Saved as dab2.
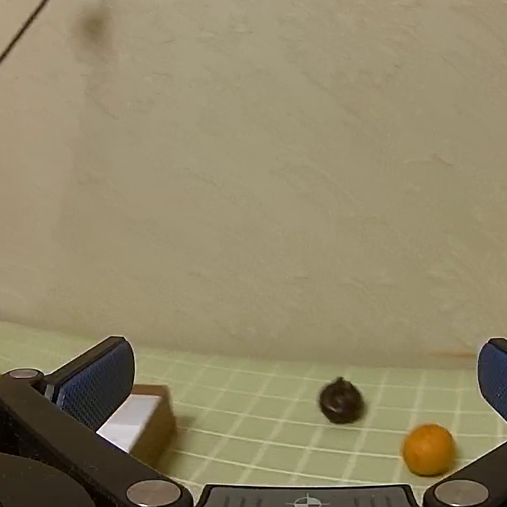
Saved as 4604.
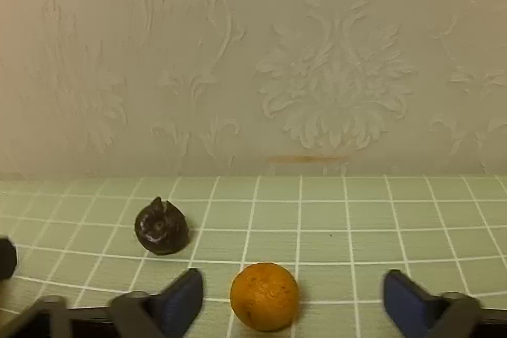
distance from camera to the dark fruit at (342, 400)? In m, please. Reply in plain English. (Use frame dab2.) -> About 0.432 meters from the camera.
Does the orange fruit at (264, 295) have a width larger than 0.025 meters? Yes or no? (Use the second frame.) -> Yes
